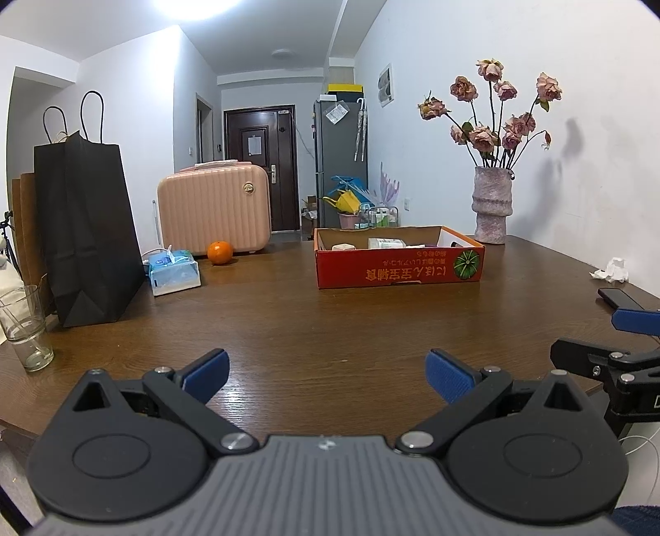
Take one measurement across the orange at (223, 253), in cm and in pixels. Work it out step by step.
Real size ≈ 6.6 cm
Opposite edges: (206, 253), (233, 253)
Size in pixels = 233 − 206 = 27 px
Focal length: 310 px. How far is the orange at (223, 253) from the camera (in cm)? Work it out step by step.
Depth = focal length × real size / size in pixels = 310 × 6.6 / 27 = 75.8 cm
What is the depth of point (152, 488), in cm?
3.9
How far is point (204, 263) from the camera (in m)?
0.744
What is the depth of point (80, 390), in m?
0.066
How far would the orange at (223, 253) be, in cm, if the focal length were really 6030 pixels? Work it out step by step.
Depth = focal length × real size / size in pixels = 6030 × 6.6 / 27 = 1474.0 cm
